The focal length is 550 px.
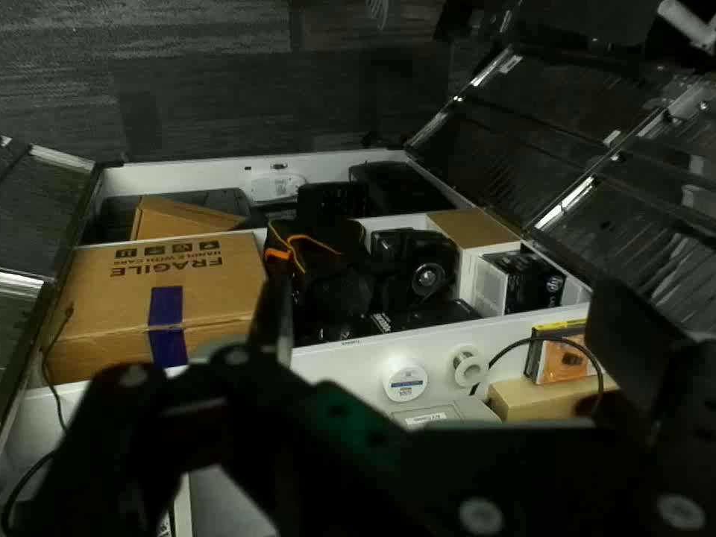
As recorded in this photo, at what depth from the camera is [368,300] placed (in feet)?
3.28

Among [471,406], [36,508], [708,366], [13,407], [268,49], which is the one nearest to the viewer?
[36,508]

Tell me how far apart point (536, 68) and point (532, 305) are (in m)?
0.76

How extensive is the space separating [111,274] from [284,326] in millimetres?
921

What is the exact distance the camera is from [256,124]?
1.66 meters

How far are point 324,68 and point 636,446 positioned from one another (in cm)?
168.6

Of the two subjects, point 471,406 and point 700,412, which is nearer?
point 700,412

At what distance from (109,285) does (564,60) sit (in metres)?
1.19

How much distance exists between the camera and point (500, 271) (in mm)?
1006

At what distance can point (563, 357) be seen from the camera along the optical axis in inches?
35.27

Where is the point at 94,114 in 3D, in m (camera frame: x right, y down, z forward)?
(-0.741, -0.433, 1.538)

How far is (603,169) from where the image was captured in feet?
3.53

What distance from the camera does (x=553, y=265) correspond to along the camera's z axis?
1016 millimetres

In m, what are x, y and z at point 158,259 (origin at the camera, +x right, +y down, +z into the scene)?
(-0.371, -0.017, 1.017)

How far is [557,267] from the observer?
3.301ft

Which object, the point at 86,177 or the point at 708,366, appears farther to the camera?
the point at 86,177

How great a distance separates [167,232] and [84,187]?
0.25 m

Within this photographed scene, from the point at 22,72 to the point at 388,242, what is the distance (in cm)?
112.5

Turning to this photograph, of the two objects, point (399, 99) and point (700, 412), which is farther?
point (399, 99)

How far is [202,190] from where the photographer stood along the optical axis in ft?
5.02

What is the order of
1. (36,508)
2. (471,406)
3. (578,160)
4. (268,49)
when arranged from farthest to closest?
(268,49) > (578,160) > (471,406) > (36,508)

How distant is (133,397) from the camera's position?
0.10 metres

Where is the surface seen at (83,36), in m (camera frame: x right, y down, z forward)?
(-0.730, -0.620, 1.458)
